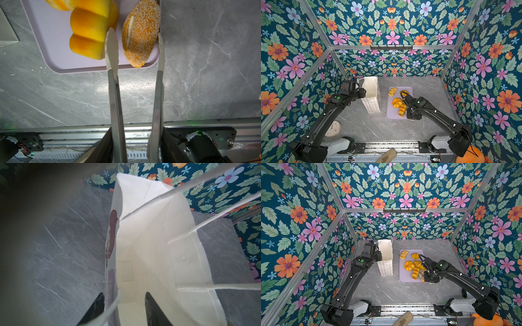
distance left right from fingers to the segmented loaf located at [89, 32]?

6.5 centimetres left.

to point at the seeded roll located at [139, 33] how must the gripper move in left right and up down

0.7 centimetres right and 8.2 centimetres up.

Say whether the lilac tray located at [46, 42] is less than 20 centimetres from the pincer tips.

No.

how far in front of the tool tip is the seeded roll located at [139, 33], along the approach

9.9 centimetres.

how far ahead of the gripper tips is the segmented loaf located at [89, 32] along its axis

8.2 centimetres.

